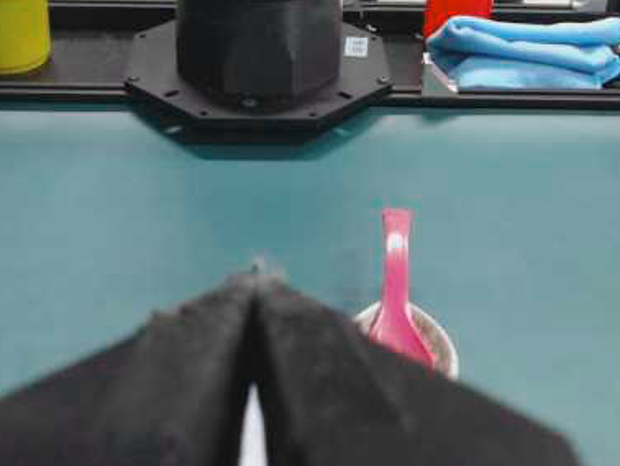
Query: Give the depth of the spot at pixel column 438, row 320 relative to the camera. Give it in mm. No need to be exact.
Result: 547
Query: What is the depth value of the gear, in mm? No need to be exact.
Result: No gear visible
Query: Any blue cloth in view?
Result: Yep
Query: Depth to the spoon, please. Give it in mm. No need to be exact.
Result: 526
